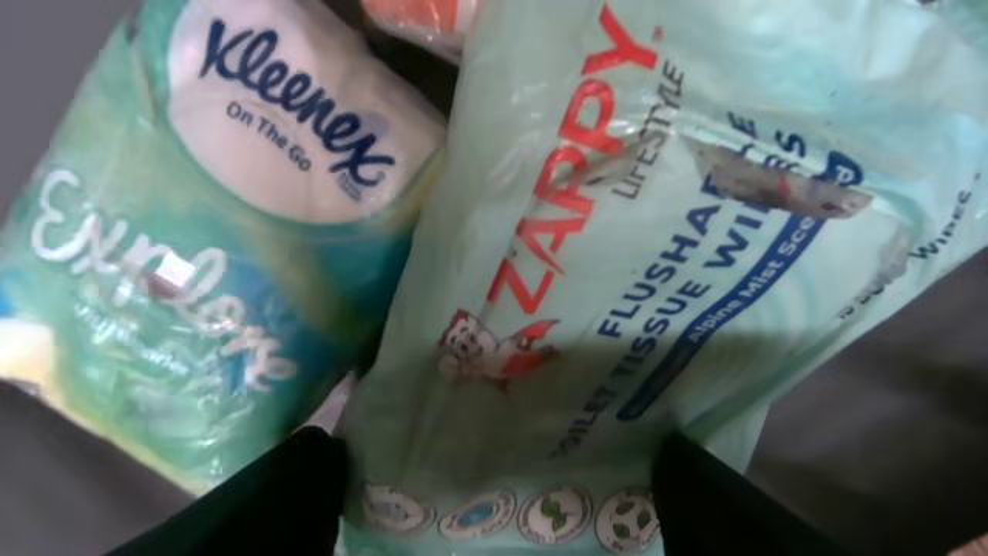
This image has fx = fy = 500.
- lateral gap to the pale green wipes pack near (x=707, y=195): 2.5 centimetres right
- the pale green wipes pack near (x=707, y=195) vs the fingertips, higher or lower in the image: higher
